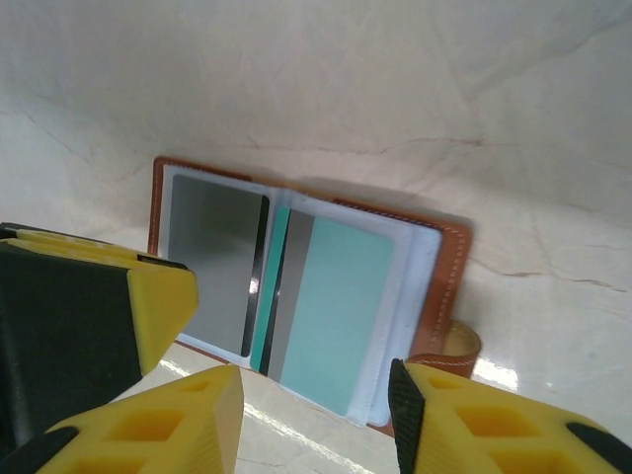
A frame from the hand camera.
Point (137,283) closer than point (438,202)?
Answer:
Yes.
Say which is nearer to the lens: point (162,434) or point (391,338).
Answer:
Point (162,434).
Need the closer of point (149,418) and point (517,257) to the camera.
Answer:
Point (149,418).
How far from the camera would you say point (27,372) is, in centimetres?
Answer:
About 10.3cm.
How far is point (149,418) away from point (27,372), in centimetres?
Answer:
About 5.8cm.
